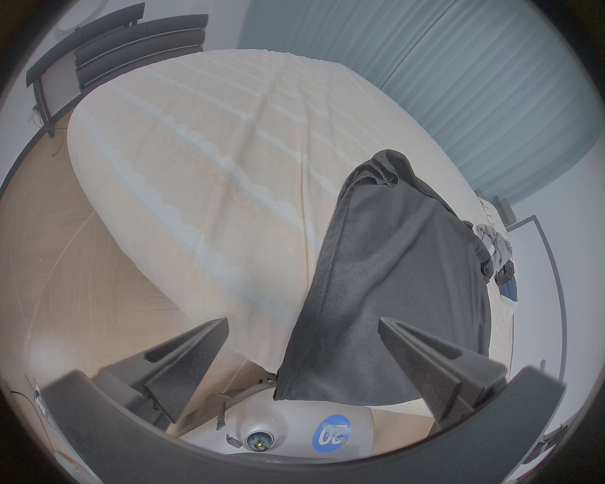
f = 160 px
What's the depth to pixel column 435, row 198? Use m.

0.306 m.

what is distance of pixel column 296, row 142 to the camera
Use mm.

194 mm.

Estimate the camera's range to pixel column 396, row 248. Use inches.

7.3 in.

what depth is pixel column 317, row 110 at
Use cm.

24.6 cm.

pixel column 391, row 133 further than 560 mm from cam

No.

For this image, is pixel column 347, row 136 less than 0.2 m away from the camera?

No.

